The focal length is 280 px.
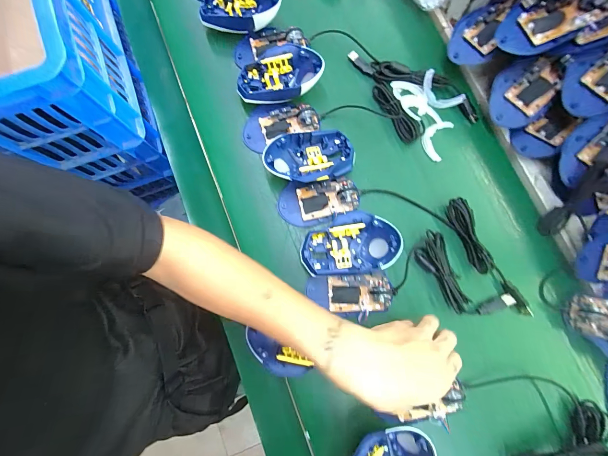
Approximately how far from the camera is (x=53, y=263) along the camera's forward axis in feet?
0.715

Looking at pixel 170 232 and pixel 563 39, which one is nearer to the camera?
pixel 170 232

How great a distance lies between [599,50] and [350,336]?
42.7 centimetres

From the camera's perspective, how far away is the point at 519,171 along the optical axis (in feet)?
1.311

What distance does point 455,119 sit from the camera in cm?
40.7

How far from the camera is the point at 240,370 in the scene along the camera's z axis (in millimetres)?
358

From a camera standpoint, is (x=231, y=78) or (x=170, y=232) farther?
(x=231, y=78)

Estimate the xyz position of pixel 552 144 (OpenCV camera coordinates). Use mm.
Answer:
(327, -110, 369)

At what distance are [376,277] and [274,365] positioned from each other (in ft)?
0.538

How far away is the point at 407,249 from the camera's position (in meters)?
0.372

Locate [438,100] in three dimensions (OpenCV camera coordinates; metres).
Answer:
(0.195, -0.185, 0.408)

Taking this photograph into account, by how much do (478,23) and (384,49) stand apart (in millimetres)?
132

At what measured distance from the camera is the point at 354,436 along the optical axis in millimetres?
335

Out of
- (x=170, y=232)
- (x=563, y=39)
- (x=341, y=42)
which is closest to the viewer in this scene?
(x=170, y=232)

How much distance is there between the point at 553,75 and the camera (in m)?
0.357

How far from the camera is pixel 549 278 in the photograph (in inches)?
14.55

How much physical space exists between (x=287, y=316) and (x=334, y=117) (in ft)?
0.966

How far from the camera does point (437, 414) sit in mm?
327

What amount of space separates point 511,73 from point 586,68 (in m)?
0.074

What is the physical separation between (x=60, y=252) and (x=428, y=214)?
0.396 m

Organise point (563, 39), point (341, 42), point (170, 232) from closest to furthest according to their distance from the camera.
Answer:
point (170, 232) < point (563, 39) < point (341, 42)

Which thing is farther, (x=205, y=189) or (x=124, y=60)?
(x=124, y=60)

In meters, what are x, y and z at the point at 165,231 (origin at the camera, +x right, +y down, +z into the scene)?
(-0.137, 0.003, 0.277)
